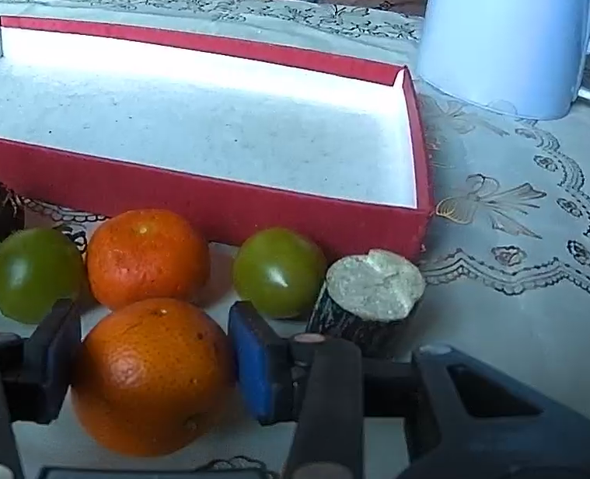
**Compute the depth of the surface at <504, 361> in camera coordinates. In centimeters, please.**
21.0 centimeters

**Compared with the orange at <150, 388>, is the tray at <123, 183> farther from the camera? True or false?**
True

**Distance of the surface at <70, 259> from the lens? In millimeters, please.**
186 millimeters

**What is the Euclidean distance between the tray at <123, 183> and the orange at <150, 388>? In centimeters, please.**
13.6 centimeters

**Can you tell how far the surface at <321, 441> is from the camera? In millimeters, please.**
70 millimeters

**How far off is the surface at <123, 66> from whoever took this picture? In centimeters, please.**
39.6 centimeters

